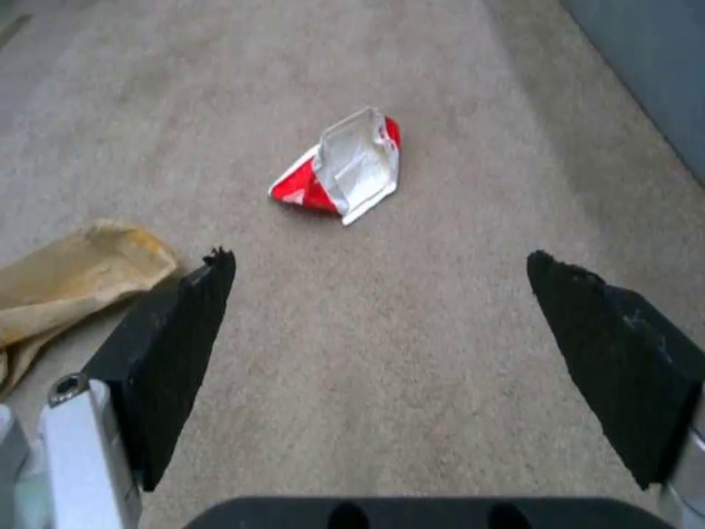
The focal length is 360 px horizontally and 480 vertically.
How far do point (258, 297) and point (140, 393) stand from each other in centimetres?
28.5

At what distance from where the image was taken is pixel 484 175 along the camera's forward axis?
16.12 inches

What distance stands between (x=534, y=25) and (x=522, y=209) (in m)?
0.333

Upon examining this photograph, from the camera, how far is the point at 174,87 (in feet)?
1.916

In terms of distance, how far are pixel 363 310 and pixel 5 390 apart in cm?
32.4

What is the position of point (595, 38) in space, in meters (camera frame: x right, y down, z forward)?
(0.348, -0.243, 0.510)

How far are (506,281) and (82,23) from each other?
3.040ft

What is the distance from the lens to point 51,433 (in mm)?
61

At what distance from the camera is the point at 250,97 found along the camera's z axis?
0.545 m

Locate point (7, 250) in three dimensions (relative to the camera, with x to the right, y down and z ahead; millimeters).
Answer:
(-413, -12, 425)

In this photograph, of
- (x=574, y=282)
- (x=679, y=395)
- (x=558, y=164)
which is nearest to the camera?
(x=679, y=395)

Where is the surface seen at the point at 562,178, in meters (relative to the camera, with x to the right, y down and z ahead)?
(0.232, -0.072, 0.394)

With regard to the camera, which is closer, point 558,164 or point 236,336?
point 236,336

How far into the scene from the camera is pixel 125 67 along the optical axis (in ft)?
2.094

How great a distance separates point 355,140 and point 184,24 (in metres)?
0.537

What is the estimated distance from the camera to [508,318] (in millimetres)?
315

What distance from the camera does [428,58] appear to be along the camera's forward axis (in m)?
0.551

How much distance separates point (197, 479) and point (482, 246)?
0.297 m

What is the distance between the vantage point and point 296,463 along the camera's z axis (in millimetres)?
272

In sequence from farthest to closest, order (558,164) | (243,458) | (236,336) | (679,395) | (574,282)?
(558,164) → (236,336) → (243,458) → (574,282) → (679,395)

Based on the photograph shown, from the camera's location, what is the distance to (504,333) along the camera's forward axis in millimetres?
308

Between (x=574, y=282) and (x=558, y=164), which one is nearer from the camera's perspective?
(x=574, y=282)
